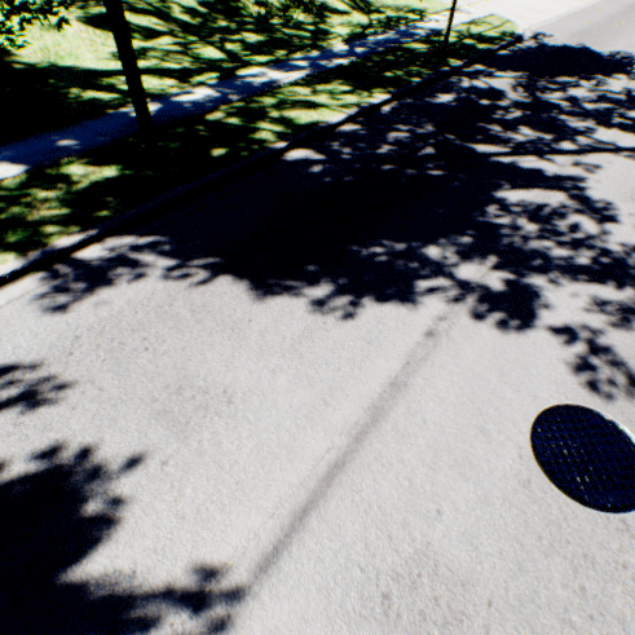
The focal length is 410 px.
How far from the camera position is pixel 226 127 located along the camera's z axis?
8400mm

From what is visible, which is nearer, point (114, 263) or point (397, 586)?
point (397, 586)

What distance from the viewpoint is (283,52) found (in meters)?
12.2

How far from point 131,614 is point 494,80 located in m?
13.6

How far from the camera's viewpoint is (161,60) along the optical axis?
36.1 ft

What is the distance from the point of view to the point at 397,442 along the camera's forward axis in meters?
3.83

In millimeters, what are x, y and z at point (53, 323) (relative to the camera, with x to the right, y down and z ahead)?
(-2931, 99, 4827)

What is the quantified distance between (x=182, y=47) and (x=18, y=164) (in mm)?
6684

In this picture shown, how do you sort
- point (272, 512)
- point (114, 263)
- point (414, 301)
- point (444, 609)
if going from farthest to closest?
1. point (114, 263)
2. point (414, 301)
3. point (272, 512)
4. point (444, 609)

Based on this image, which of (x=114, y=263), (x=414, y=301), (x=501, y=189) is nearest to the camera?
(x=414, y=301)

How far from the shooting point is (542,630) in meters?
2.77

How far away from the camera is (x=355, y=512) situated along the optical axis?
3.36 metres

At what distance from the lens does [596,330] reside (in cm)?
496

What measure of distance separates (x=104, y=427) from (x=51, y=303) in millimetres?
1992

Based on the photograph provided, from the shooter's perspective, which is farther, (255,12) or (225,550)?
(255,12)

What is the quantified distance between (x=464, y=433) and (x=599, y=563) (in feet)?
4.80

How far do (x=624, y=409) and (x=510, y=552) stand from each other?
218cm

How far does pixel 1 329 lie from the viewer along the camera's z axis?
4.75m

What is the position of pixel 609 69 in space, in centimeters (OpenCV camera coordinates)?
(901, -756, 1293)

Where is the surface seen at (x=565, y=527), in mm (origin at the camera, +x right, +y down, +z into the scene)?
(2139, 1803, 3284)

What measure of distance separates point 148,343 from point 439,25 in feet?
52.1

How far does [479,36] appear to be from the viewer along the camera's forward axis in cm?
1427

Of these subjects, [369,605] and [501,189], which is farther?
[501,189]
